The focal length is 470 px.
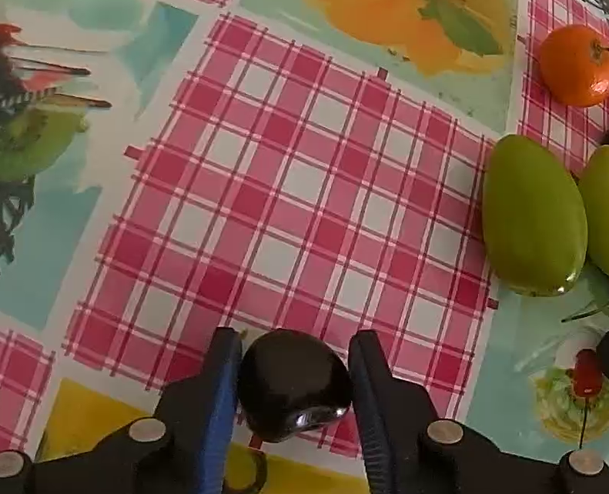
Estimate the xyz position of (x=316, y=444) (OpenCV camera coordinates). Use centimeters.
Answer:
(0.4, 5.8, 13.1)

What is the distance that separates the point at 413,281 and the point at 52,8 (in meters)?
0.15

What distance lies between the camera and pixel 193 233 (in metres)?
0.13

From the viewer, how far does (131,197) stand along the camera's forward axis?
0.424 feet

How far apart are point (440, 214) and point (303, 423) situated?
3.32 inches

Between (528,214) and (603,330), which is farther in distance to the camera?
(603,330)

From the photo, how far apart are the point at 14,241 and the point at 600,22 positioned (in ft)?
0.98

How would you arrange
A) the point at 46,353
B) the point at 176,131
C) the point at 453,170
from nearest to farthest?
the point at 46,353 → the point at 176,131 → the point at 453,170

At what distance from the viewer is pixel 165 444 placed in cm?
7.3

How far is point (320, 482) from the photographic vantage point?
0.421 feet

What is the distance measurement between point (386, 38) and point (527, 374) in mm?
134

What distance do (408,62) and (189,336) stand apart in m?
0.12

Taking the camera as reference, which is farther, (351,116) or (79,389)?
(351,116)

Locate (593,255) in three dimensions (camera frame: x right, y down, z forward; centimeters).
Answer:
(11.1, 0.5, 15.8)

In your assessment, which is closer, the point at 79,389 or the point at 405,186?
the point at 79,389

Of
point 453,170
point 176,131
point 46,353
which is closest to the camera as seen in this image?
point 46,353

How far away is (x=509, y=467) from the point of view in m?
0.07

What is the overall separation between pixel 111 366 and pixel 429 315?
3.84 inches

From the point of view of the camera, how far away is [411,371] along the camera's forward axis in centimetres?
14.3

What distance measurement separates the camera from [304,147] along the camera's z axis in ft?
0.48

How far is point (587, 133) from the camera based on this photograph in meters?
0.19

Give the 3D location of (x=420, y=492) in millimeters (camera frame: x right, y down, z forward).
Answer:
(19, 40, 67)

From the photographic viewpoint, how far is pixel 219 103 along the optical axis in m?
0.14
